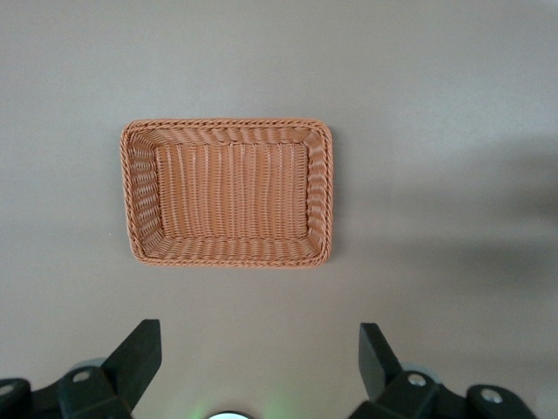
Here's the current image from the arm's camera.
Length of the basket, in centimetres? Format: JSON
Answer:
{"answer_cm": 34.4}
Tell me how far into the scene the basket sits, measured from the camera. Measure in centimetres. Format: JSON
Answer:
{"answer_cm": 61.6}
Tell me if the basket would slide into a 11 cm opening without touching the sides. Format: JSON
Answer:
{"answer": false}
